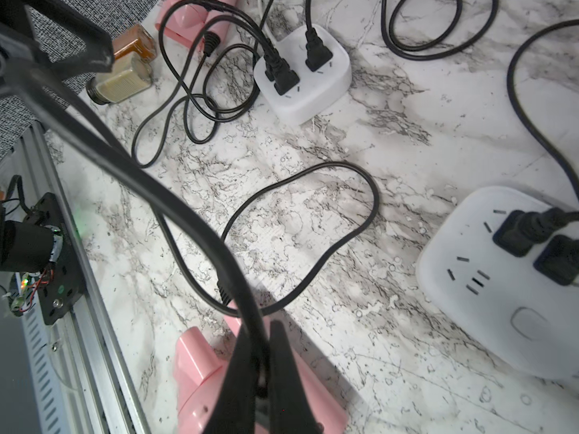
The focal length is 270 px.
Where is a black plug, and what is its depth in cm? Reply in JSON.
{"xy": [525, 229], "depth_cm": 16.8}
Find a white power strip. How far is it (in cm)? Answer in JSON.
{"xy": [322, 86], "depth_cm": 29.1}
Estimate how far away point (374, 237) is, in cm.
25.1
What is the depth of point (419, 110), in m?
0.273
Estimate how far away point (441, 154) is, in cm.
25.3
